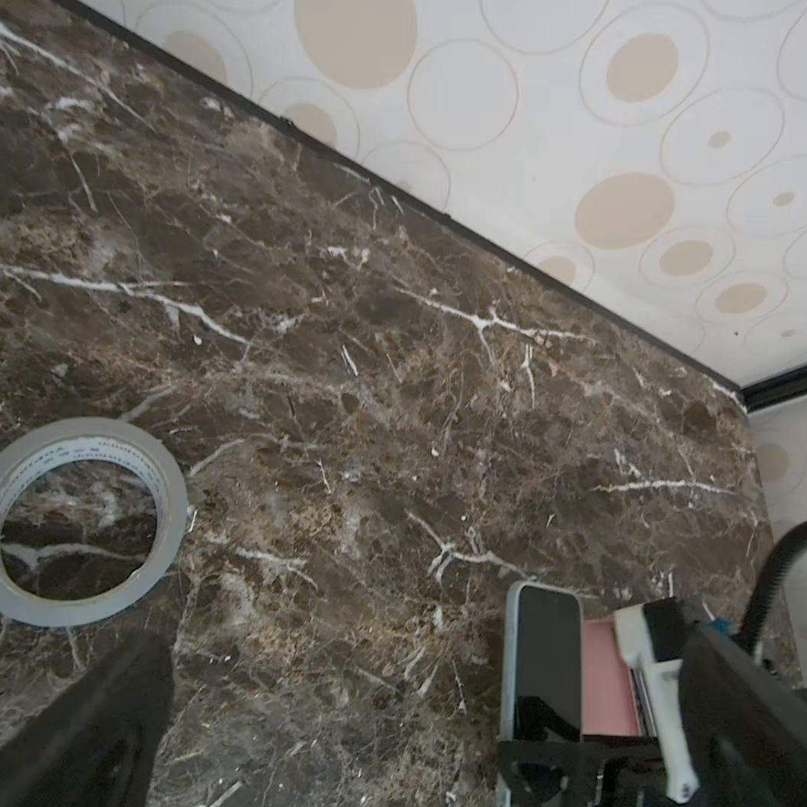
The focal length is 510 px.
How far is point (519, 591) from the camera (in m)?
0.369
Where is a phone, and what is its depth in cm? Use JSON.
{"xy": [541, 706], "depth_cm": 35.1}
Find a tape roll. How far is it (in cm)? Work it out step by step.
Pixel: (69, 440)
Edges: (42, 427), (105, 617)
Span in pixels = √((105 − 42)² + (617 − 427)²) = 200 px
Actual span ≈ 9.5 cm
Distance from the camera = focal length × actual span / span in pixels = 510 × 9.5 / 200 = 24.2 cm
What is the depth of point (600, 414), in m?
0.580
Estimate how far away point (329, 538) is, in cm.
36.8
